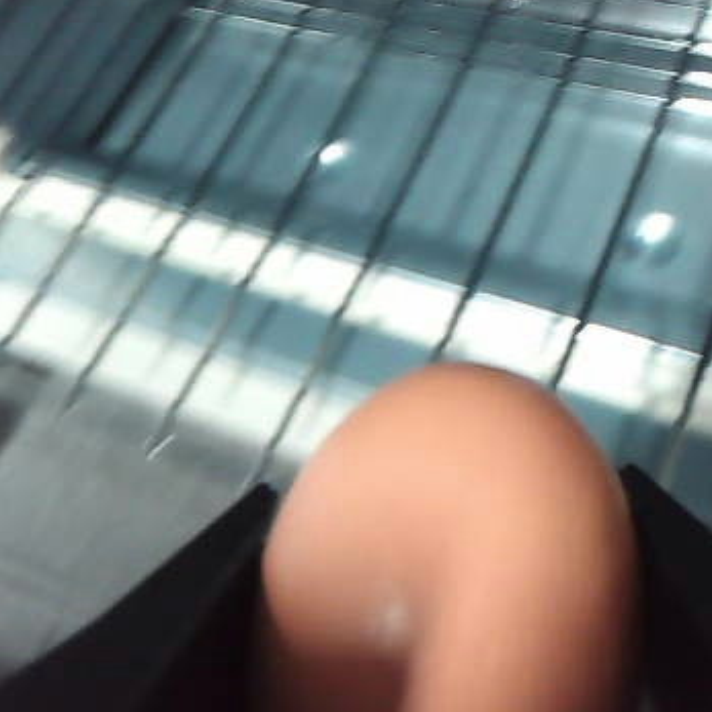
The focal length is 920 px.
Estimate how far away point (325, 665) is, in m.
0.09
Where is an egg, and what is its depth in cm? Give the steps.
Position in the image: (450, 604)
Endpoints: (263, 571), (637, 571)
Span in the image = 637 - 263 = 374 px
Physical span ≈ 3.8 cm
Distance = focal length · physical span / span in the image = 920 · 3.8 / 374 = 9.3 cm
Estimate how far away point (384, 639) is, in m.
0.09
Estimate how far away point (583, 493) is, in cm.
9.6
